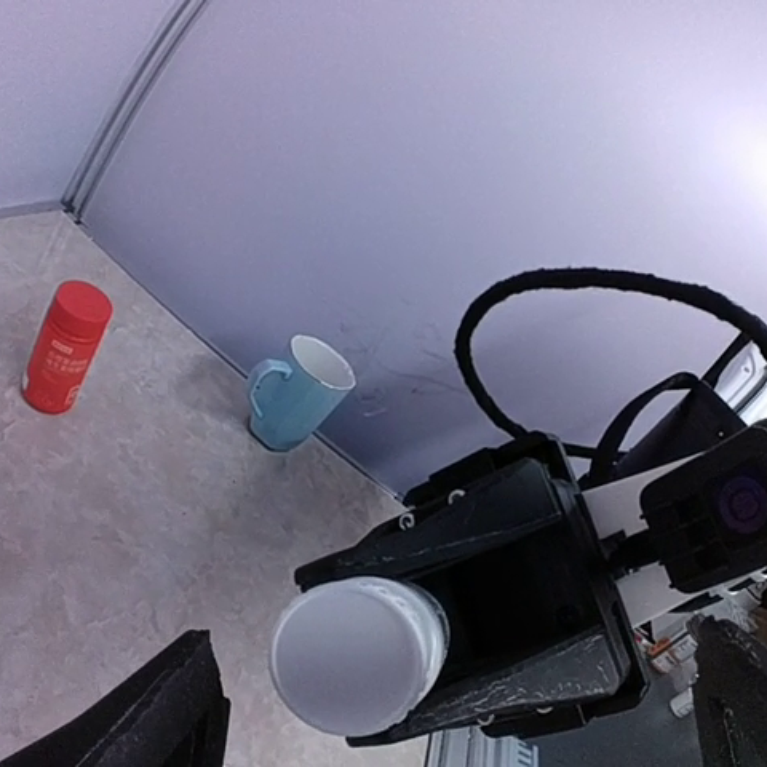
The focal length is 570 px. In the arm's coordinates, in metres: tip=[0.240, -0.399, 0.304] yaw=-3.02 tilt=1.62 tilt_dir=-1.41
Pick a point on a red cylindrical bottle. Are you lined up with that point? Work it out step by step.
Red cylindrical bottle: pixel (77, 315)
Spot straight below the gripper: (447, 671)
Offset right in the image ≈ -0.217 m
Offset up in the image ≈ 0.286 m
Image right, in the arm's axes = (cos(yaw), sin(yaw)) = (cos(-3.02), sin(-3.02)) = (-0.993, -0.121)
Image up, in the arm's axes = (-sin(yaw), cos(yaw)) = (0.121, -0.993)
Move = offset right * image right + offset up * image up = -0.217 * (-0.993, -0.121) + 0.286 * (0.121, -0.993) = (0.250, -0.258) m
Target = tip + move = (0.240, -0.399) + (0.250, -0.258) = (0.490, -0.657) m
Length of the move = sqrt(0.250^2 + (-0.258)^2) = 0.359 m
Lined up (within 0.02 m)? 0.359 >= 0.02, so no
